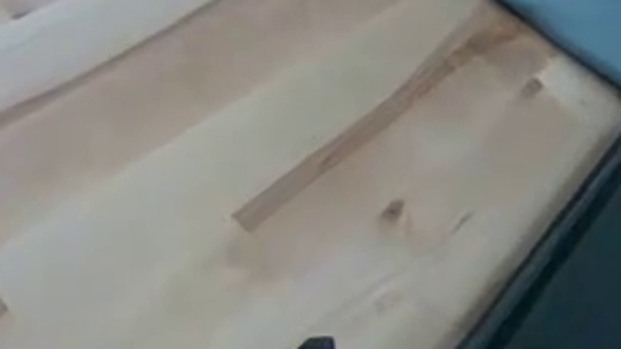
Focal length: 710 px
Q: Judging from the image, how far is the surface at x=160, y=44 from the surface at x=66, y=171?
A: 8.5 centimetres
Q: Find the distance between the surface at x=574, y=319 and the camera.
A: 35.4 centimetres
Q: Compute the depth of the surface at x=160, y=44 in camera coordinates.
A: 36.1 centimetres
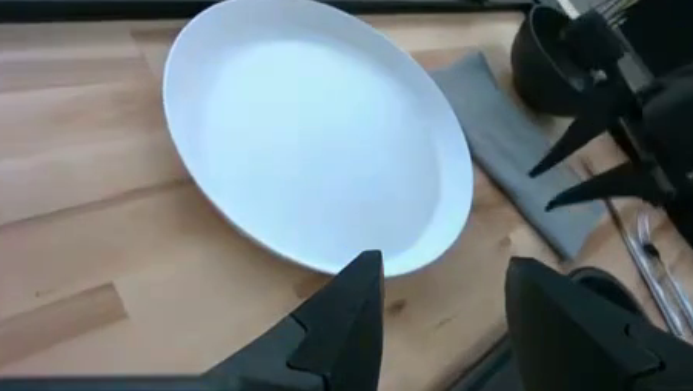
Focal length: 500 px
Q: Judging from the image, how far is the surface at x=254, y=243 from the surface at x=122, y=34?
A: 18.4 centimetres
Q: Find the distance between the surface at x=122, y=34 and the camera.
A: 37.9 centimetres
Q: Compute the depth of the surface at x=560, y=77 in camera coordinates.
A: 52.8 centimetres
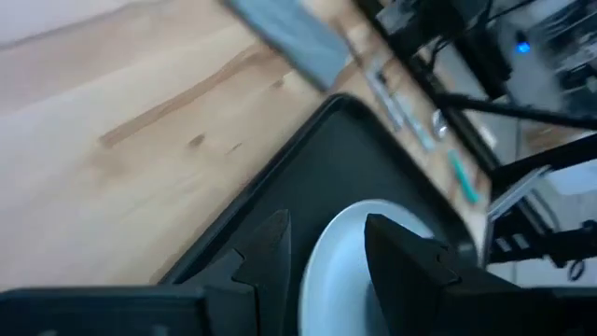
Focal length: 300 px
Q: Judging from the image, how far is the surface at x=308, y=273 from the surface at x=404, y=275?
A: 22.8 centimetres
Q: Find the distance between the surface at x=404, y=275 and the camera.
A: 7.4 centimetres
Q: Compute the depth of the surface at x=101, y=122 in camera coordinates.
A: 25.0 centimetres
